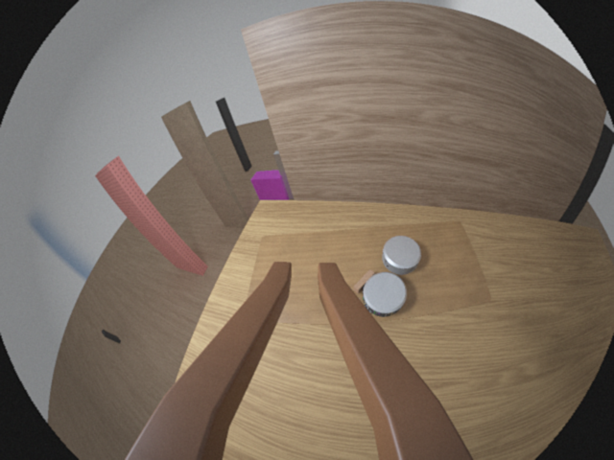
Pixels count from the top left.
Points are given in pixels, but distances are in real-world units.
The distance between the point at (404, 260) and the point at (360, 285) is 10.5 centimeters.
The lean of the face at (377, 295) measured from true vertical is 90 degrees.
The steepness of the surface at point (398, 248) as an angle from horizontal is 0 degrees.
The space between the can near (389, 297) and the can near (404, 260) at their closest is 1.7 centimeters.
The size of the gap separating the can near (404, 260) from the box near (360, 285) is 3.4 centimeters.
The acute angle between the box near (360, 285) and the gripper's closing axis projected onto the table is 42 degrees.
